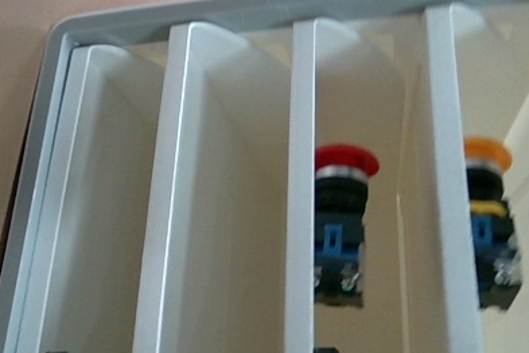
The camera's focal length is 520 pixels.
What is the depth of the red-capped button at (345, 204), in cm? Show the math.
Actual size ~ 7.9 cm
Opposite edges: (342, 305), (347, 145)
Size in the image = sqrt((347 - 342)**2 + (305 - 145)**2) = 160 px
Depth = focal length * actual size / size in the image = 520 * 7.9 / 160 = 25.7 cm
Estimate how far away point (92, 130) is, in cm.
31.0
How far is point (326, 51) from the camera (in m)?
0.290
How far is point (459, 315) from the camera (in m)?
0.207
